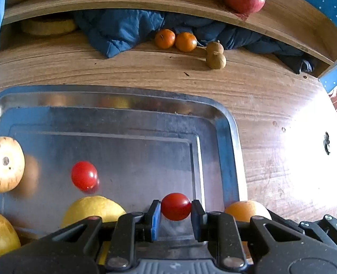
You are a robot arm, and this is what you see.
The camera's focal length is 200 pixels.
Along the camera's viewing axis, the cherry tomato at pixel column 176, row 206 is 13.3cm out.
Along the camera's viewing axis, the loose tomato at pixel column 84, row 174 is 15.4cm out.
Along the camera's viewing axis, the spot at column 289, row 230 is 7.2cm out.
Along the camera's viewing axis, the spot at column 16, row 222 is 13.2cm out.
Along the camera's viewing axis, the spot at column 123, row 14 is 21.9cm out.
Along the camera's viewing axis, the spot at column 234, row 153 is 20.1cm out.
